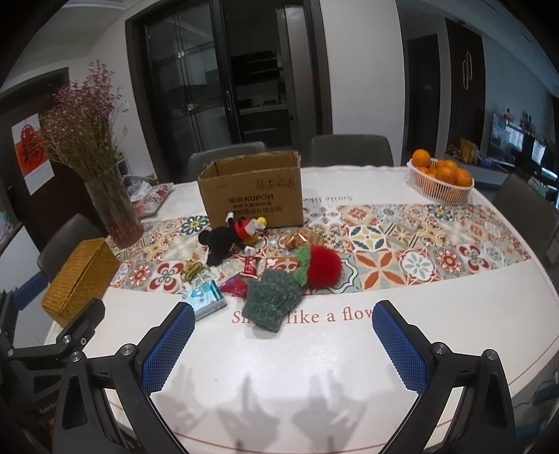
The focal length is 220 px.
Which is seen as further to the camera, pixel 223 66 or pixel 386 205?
pixel 223 66

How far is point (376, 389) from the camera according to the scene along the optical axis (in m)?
0.23

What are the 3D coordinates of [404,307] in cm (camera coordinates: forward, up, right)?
(32.0, -11.7, 21.3)

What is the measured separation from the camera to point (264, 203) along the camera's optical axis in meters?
0.48

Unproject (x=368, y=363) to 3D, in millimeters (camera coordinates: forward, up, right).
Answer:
(260, -180, 125)

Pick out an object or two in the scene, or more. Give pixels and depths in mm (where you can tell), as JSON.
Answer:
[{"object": "black mouse plush", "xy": [232, 240], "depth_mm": 451}, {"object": "blue tissue pack", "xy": [208, 300], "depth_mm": 348}, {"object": "white table", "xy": [314, 367], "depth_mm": 270}, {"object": "woven yellow box", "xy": [80, 276]}, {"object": "open cardboard box", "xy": [252, 188], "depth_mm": 455}]

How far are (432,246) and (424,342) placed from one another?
1.496ft

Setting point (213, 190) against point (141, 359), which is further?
point (213, 190)

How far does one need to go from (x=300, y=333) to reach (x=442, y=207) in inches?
22.52

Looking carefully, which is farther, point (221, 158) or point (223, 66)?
point (223, 66)

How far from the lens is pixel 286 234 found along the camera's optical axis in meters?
0.51

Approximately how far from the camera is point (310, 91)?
1436mm

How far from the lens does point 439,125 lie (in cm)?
202.9

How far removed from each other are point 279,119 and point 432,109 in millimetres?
2370

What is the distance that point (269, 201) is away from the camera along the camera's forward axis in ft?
1.56

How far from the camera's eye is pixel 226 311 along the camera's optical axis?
1.183ft

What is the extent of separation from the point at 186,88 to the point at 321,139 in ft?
4.40

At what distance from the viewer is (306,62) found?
49.98 inches
